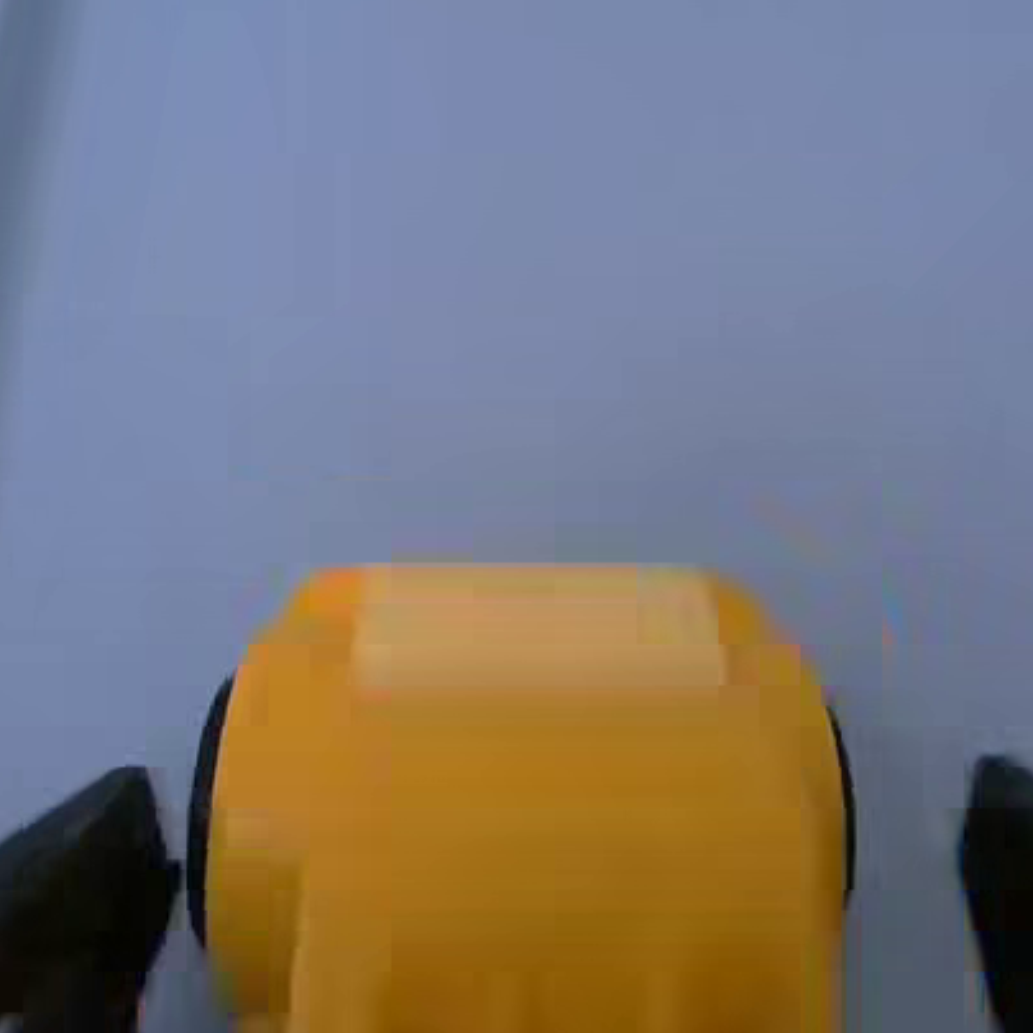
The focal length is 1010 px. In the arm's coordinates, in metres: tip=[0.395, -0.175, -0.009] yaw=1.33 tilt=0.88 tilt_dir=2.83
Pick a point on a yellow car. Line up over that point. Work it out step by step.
Yellow car: pixel (528, 850)
Going straight down, the gripper lands at: (565, 819)
Gap right in the image: about -0.004 m
Gap up in the image: about -0.004 m
Image right, in the arm's axes = (cos(yaw), sin(yaw)) = (cos(1.33), sin(1.33)) = (0.238, 0.971)
Image up, in the arm's axes = (-sin(yaw), cos(yaw)) = (-0.971, 0.238)
Move = gap right * image right + gap up * image up = -0.004 * (0.238, 0.971) + (-0.004) * (-0.971, 0.238) = (0.003, -0.005) m
Target = tip + move = (0.395, -0.175) + (0.003, -0.005) = (0.398, -0.180) m
Distance to move = sqrt(0.003^2 + (-0.005)^2) = 0.006 m
Lined up before moving (within 0.02 m)? 0.006 < 0.02, so yes
